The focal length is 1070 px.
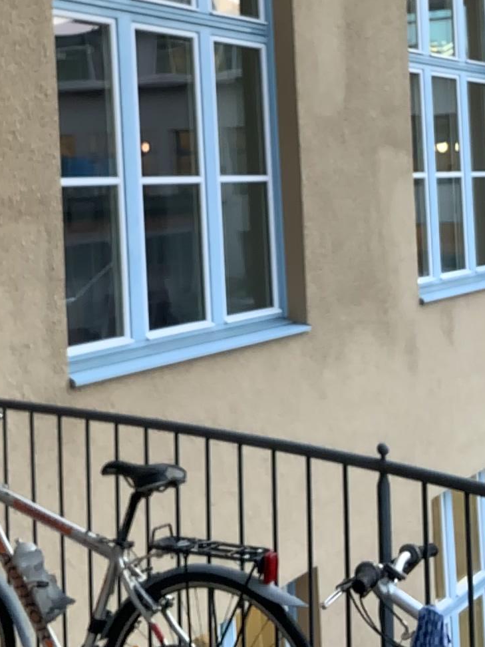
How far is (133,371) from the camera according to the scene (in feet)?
16.2

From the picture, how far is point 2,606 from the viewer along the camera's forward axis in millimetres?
3408

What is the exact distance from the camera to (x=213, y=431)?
281 cm

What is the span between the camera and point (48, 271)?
4342 mm

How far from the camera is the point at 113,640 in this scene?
3180 mm

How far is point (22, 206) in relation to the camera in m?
4.24

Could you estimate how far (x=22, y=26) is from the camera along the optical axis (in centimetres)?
416

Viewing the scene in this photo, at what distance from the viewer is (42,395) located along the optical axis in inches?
170
